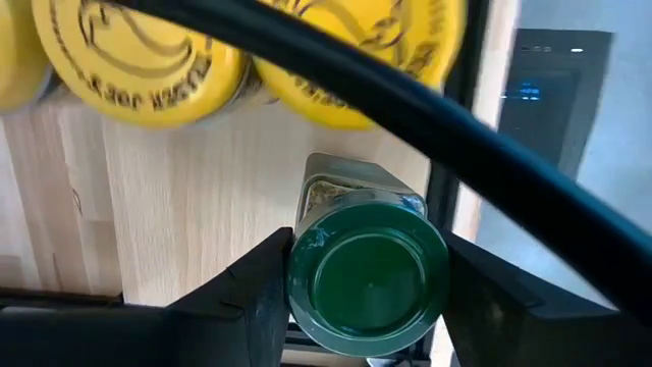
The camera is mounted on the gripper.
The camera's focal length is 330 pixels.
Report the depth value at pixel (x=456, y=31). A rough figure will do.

Approximately 76 mm

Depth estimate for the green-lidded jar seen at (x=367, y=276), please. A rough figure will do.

Approximately 87 mm

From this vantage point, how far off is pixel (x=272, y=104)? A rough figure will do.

Approximately 188 mm

